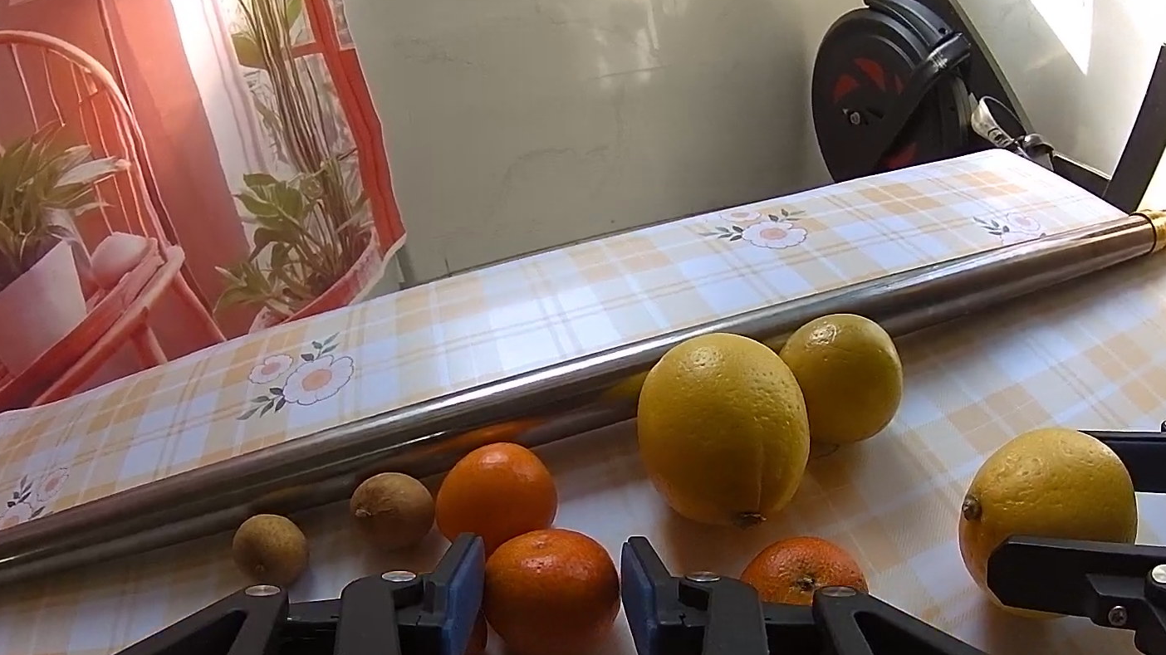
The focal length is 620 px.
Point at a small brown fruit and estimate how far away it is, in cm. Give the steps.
Position in the image: (389, 506)
Edges: (365, 481), (421, 538)
Size in pixels = √((421 − 365)² + (538 − 481)²) = 80 px
Physical size ≈ 2.6 cm
Distance = focal length × physical size / size in pixels = 620 × 2.6 / 80 = 20.1 cm
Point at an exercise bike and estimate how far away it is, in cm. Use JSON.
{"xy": [910, 86], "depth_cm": 85.6}
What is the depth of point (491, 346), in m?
0.295
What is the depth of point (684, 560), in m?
0.189
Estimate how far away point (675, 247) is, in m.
0.345
